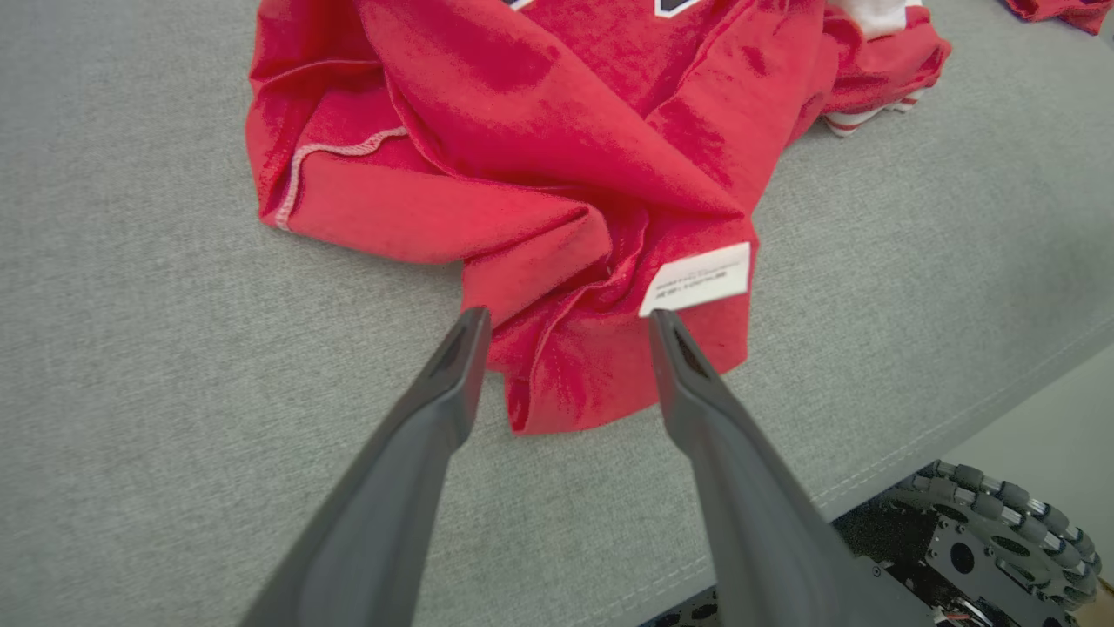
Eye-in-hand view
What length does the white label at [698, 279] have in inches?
1.2
